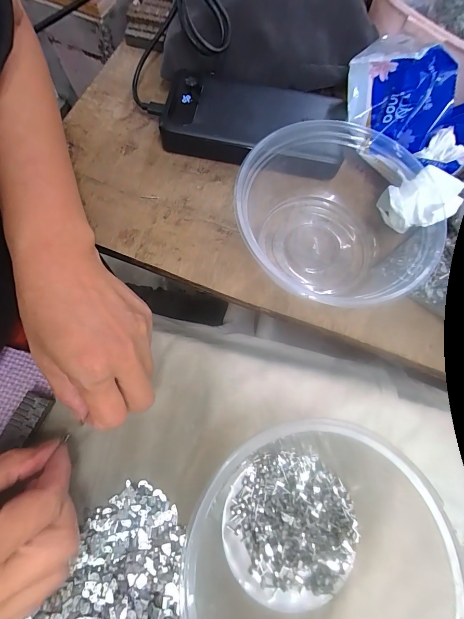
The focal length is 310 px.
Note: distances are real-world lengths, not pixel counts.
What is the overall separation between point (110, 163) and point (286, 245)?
0.554 ft

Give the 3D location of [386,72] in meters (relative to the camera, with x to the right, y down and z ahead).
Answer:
(0.118, -0.181, 0.236)

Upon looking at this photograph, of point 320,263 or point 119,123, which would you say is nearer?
point 320,263

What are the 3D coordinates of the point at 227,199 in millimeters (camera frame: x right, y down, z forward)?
(-4, -94, 264)

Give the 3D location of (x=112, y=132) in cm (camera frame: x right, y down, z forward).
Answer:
(-10.8, -16.0, 27.9)

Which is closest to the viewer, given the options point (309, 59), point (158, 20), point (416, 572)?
point (416, 572)

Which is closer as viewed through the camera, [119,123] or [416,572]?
[416,572]

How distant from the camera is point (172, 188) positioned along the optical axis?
262mm

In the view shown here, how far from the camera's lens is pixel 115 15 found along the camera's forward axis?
41.3 cm

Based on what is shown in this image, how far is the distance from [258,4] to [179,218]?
0.18 m

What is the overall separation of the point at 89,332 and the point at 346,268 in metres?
0.20

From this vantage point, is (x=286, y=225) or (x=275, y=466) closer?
(x=275, y=466)

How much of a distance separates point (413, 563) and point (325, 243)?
0.764 feet

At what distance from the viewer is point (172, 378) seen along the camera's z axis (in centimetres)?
24.5

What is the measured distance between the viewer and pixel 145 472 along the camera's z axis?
222mm

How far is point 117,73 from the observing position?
298 millimetres

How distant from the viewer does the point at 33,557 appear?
158 millimetres

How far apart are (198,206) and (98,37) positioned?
351 millimetres

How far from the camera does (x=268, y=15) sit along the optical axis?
249 mm

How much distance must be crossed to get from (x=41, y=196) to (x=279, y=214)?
0.17 metres

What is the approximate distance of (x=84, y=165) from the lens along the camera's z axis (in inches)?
10.39

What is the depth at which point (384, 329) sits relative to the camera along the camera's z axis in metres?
0.24

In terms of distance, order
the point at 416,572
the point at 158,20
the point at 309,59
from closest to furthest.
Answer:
the point at 416,572
the point at 309,59
the point at 158,20
